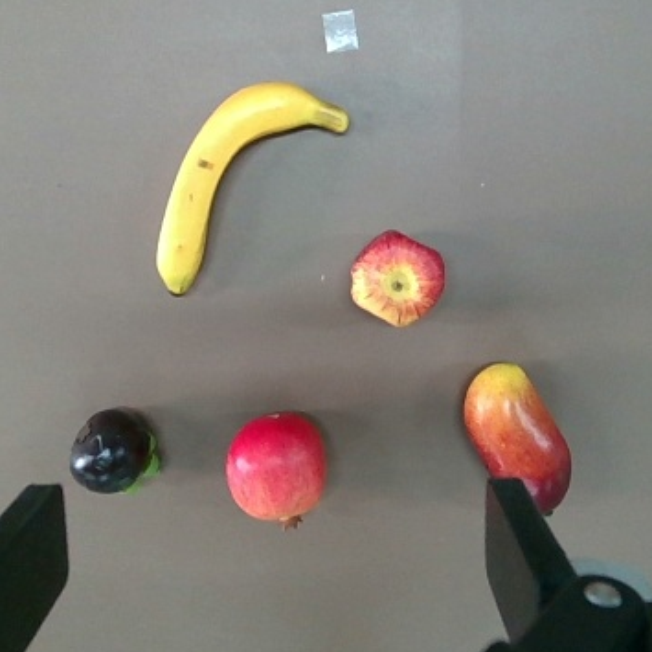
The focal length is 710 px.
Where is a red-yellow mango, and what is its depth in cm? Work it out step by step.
Location: (518, 436)
Edge pixels: (479, 372), (556, 506)
Size in the image = sqrt((556 - 479)^2 + (506 - 372)^2) = 155 px
Actual size: about 11.3 cm
Distance = focal length * actual size / size in the image = 710 * 11.3 / 155 = 51.8 cm
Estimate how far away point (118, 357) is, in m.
0.576
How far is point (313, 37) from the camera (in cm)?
54.2
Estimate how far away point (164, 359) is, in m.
0.575
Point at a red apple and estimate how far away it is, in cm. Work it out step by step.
Location: (397, 276)
Edge pixels: (355, 259), (437, 300)
Size in the image = sqrt((437 - 355)^2 + (300 - 259)^2) = 92 px
Actual size: about 6.5 cm
Distance = focal length * actual size / size in the image = 710 * 6.5 / 92 = 50.2 cm
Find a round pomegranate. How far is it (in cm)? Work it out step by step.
Location: (276, 467)
Edge pixels: (276, 414), (276, 520)
Size in the image = 520 - 414 = 106 px
Actual size: about 7.6 cm
Distance = focal length * actual size / size in the image = 710 * 7.6 / 106 = 50.9 cm
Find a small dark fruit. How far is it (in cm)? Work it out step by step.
Location: (112, 452)
Edge pixels: (70, 450), (158, 450)
Size in the image = 158 - 70 = 88 px
Actual size: about 6.7 cm
Distance = focal length * actual size / size in the image = 710 * 6.7 / 88 = 54.1 cm
